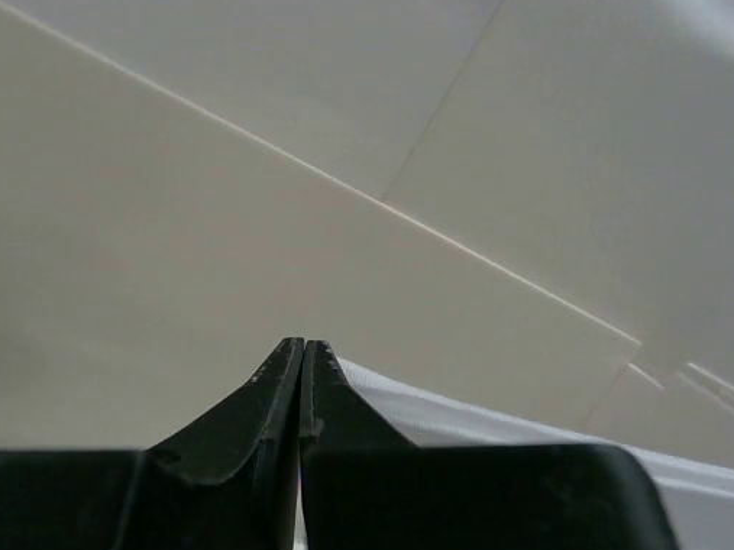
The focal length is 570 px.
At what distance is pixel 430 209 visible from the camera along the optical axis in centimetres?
77.4

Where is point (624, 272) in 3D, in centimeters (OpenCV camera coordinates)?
(40.1, -0.3, 91.4)

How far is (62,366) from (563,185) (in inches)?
28.48

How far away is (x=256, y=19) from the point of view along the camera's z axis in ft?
2.037

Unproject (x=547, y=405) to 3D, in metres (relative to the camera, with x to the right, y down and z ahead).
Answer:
(0.302, 0.220, 0.966)

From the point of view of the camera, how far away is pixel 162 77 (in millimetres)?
609

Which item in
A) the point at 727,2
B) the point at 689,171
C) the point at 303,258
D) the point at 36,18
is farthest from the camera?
the point at 689,171

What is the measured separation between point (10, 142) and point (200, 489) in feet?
2.205

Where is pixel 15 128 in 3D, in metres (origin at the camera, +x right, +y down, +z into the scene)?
(-0.376, -0.158, 0.575)

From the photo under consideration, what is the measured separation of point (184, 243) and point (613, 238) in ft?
2.061

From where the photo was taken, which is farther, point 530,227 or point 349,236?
point 530,227

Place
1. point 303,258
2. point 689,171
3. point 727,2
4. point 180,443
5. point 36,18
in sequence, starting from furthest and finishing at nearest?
point 689,171
point 727,2
point 303,258
point 36,18
point 180,443

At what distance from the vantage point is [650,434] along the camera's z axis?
89.0 centimetres

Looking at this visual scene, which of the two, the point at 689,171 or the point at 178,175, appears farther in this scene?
the point at 689,171

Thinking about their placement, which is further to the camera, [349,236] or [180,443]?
[349,236]

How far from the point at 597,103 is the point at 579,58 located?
0.222 ft

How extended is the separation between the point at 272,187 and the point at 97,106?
21.3cm

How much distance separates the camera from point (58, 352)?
684mm

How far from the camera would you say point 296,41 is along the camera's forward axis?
643 millimetres

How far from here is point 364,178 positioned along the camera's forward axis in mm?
730

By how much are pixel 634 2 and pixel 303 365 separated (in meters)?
0.815

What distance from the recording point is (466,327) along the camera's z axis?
33.49 inches

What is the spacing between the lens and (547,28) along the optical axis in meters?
0.734
